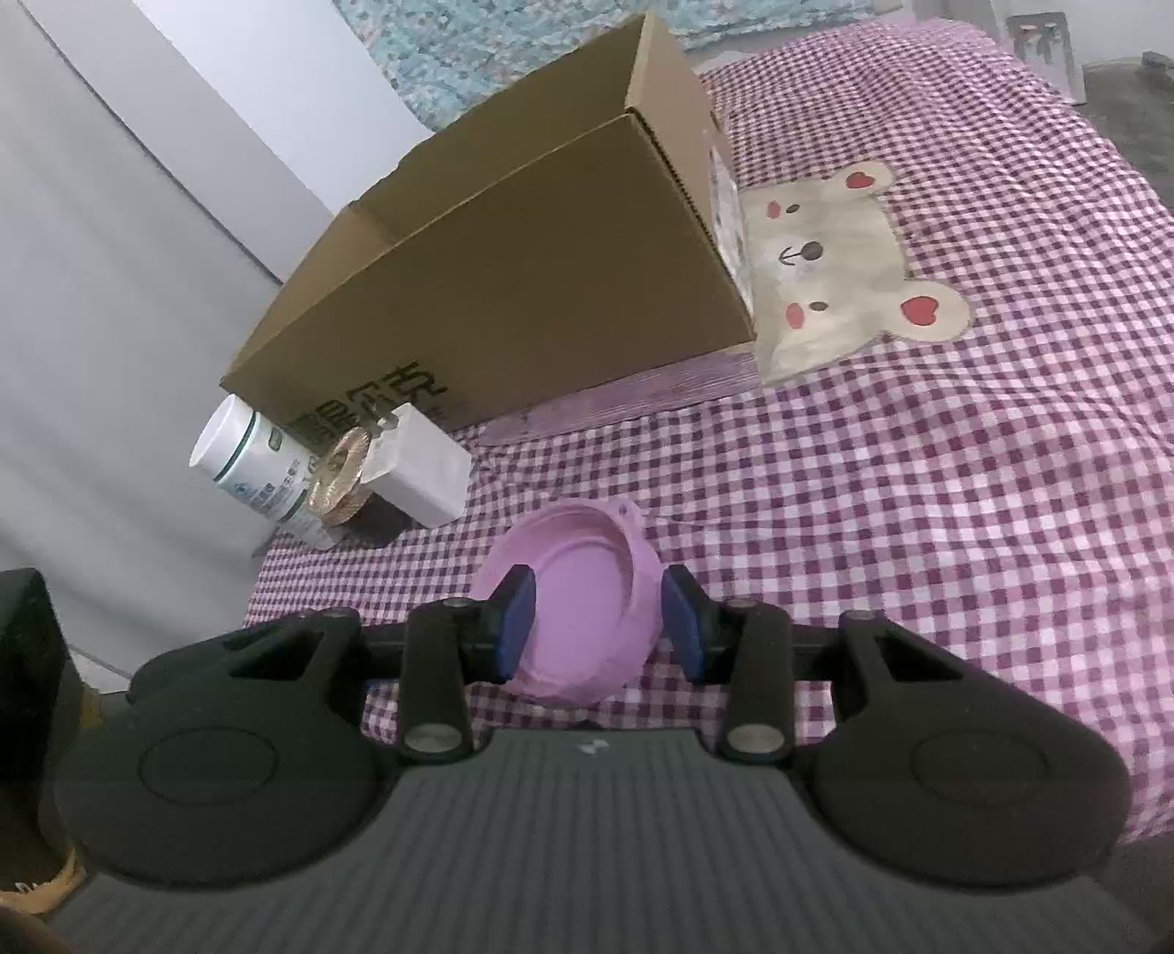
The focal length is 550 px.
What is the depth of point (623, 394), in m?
0.240
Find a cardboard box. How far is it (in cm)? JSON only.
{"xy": [552, 246], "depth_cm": 19.3}
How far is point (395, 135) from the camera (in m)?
1.156
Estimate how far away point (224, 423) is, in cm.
23.2
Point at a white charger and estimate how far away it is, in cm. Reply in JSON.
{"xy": [417, 468], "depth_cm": 23.9}
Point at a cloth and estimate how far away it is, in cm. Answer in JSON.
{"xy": [980, 488], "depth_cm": 13.7}
